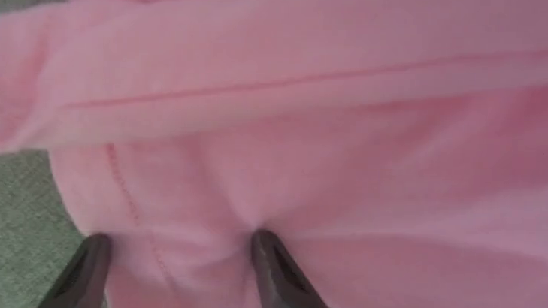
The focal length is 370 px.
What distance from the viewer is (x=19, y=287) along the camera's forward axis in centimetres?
9.7

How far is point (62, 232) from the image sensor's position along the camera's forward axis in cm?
9.9

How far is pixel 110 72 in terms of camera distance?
4.41 inches

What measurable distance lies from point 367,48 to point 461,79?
31 mm

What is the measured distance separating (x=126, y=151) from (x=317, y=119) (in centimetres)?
6.4

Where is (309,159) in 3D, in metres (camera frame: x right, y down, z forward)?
(0.011, 0.002, 0.126)

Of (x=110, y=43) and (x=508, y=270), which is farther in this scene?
(x=508, y=270)

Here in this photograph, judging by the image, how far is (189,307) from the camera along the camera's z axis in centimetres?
12.3

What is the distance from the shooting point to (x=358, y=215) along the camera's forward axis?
5.09 inches

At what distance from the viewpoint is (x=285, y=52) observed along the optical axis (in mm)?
121

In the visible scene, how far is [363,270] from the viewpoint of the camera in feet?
0.428

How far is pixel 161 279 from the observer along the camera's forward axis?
0.122 meters

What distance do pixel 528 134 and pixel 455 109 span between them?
2.6cm

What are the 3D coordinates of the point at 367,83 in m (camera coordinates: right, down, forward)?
(0.028, -0.022, 0.125)

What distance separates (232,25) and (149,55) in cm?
2.8

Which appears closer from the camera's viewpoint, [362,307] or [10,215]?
[10,215]

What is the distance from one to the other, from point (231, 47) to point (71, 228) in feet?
0.247

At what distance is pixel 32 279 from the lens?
9.7 cm

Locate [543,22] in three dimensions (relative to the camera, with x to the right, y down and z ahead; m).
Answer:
(0.083, -0.041, 0.134)

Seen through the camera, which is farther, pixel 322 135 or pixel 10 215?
pixel 322 135
